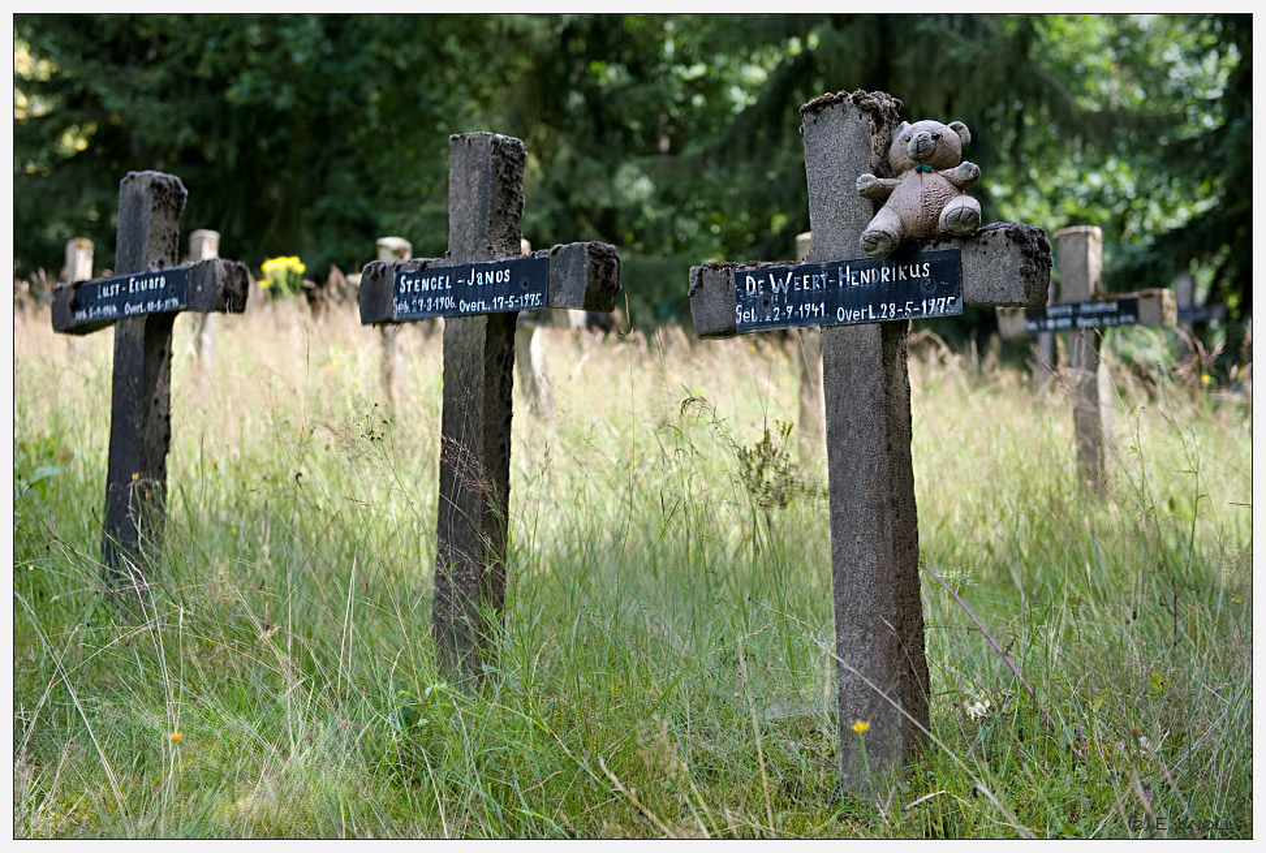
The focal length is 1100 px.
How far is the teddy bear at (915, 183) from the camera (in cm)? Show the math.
Endpoints: (917, 121), (917, 240)
Physical size ~ 28.4 cm
Size in the image = 240 - 121 = 119 px
Distance = focal length * physical size / size in the image = 1100 * 28.4 / 119 = 262.5 cm
